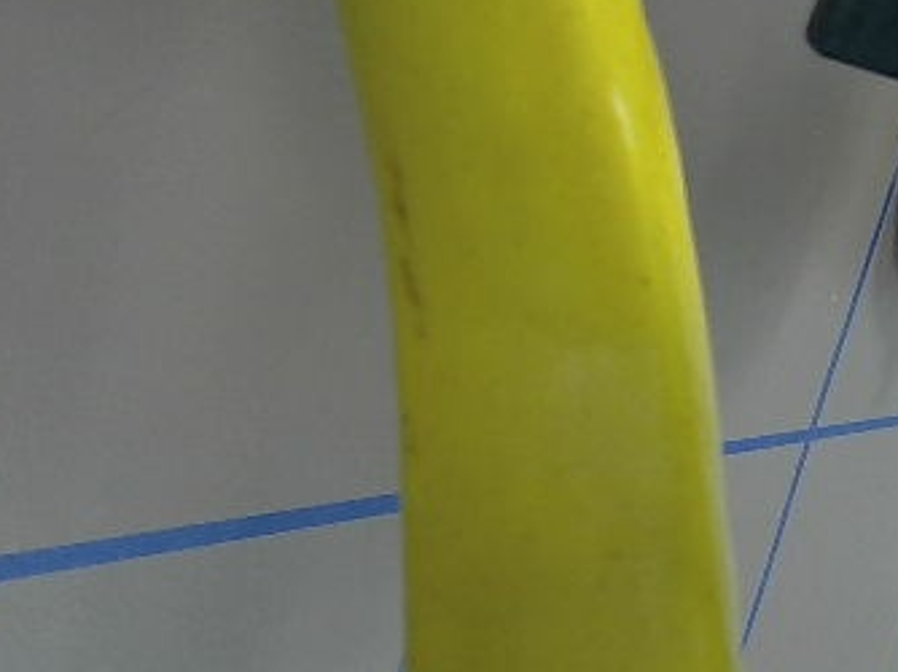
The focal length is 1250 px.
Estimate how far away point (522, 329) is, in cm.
13.4
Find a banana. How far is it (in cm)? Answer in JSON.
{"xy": [571, 587], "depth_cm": 13.3}
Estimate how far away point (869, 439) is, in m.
1.027
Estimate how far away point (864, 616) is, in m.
1.155
